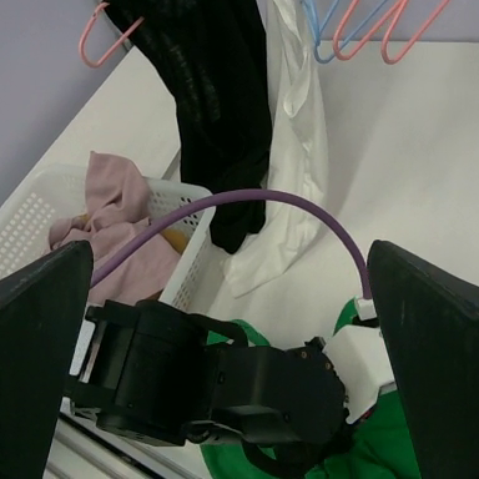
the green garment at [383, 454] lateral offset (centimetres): 13.8 right
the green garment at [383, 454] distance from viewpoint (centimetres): 44.2
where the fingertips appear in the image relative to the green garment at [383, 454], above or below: above
